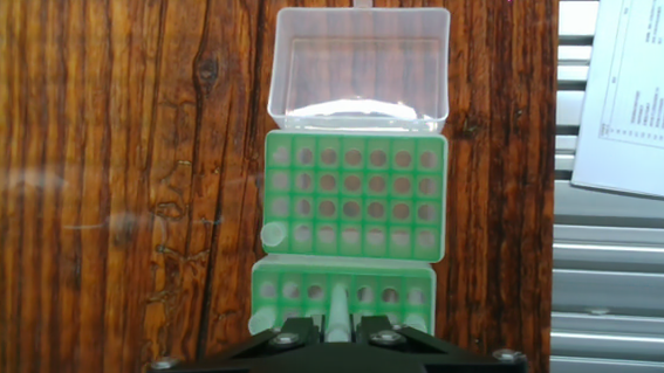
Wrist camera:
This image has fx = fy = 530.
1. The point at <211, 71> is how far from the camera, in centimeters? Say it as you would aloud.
Fifty centimetres.
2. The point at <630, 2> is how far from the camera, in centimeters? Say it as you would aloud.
Forty-five centimetres.
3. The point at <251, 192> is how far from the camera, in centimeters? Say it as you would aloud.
Fifty centimetres.
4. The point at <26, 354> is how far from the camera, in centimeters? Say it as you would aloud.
Fifty-four centimetres.
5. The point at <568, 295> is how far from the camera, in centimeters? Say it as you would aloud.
Forty-seven centimetres.
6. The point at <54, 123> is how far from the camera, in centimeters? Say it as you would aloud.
Fifty-two centimetres.
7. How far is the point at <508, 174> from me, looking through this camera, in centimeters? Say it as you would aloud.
Forty-seven centimetres.
